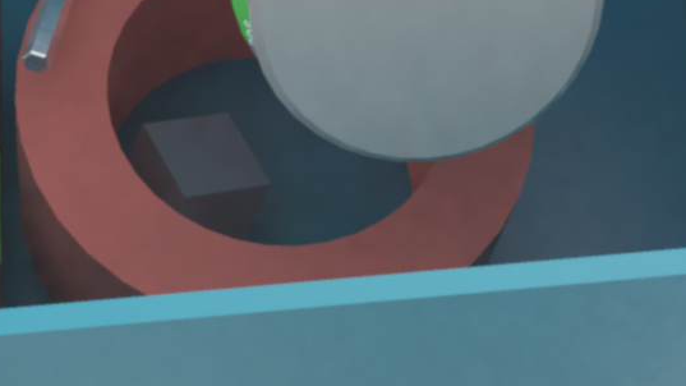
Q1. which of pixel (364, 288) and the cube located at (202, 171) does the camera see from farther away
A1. cube located at (202, 171)

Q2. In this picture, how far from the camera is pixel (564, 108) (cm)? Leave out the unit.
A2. 47.7

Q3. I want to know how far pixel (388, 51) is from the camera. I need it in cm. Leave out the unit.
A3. 34.0

